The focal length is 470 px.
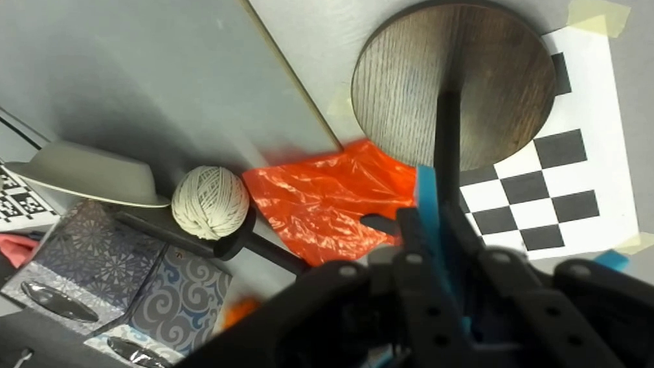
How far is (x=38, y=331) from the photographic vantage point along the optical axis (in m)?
3.281

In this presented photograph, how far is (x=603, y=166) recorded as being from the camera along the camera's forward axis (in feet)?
1.413

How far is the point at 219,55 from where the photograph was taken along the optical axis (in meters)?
0.431

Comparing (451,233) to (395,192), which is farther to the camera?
(395,192)

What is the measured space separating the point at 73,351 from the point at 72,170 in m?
3.526

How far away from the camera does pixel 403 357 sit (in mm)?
92

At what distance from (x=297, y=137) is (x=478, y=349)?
1.305 feet

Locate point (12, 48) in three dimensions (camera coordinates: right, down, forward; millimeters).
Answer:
(-309, -133, 475)

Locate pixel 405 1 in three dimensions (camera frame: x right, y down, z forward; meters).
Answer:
(0.060, -0.140, 0.362)

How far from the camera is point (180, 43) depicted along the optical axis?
0.431m

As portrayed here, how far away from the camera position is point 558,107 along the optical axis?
397 millimetres

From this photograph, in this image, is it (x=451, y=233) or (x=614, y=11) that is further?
(x=614, y=11)

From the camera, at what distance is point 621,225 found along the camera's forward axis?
476 millimetres

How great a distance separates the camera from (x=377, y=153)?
46.9 cm

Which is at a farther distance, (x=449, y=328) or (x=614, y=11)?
(x=614, y=11)

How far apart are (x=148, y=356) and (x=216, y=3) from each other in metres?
0.451

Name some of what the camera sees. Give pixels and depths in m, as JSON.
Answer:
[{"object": "twine ball", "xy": [211, 203], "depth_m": 0.490}]

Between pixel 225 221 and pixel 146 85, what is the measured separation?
0.157 m
